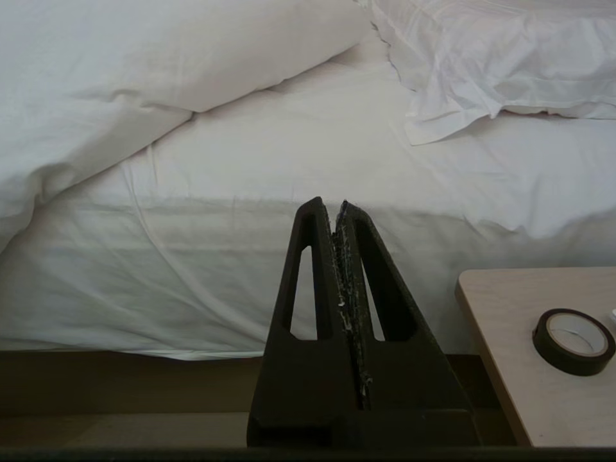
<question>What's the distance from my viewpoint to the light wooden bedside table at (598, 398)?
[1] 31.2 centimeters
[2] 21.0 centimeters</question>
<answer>[1]</answer>
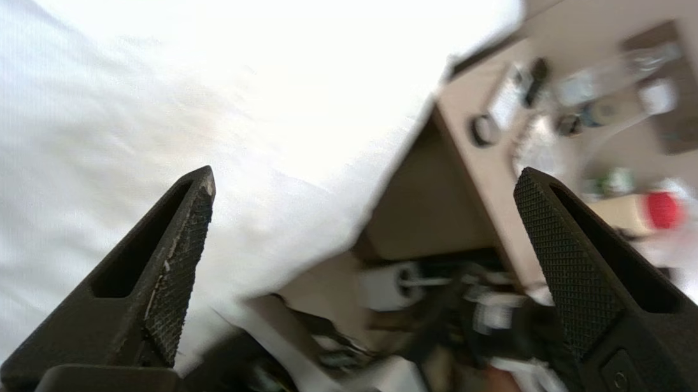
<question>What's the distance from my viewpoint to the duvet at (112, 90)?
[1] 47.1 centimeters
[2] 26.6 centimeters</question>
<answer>[2]</answer>
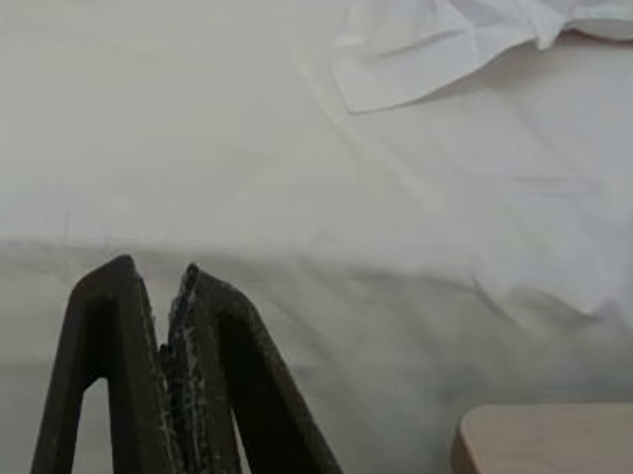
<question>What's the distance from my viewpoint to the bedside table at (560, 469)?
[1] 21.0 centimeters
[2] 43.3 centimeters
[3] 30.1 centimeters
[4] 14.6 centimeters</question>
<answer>[2]</answer>
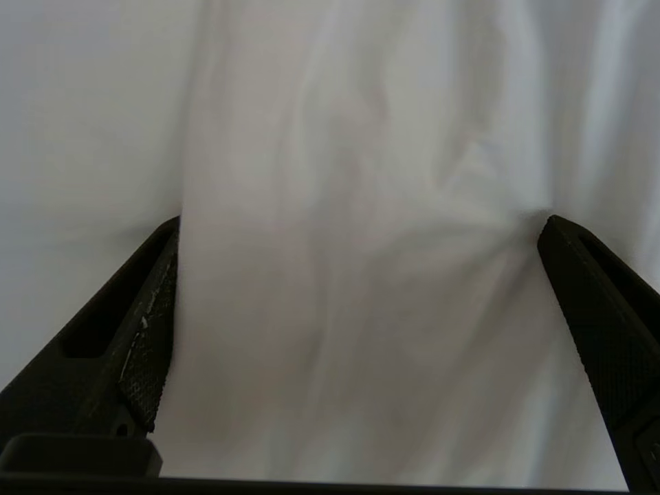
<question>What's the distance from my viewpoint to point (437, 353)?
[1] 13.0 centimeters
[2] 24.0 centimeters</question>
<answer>[1]</answer>
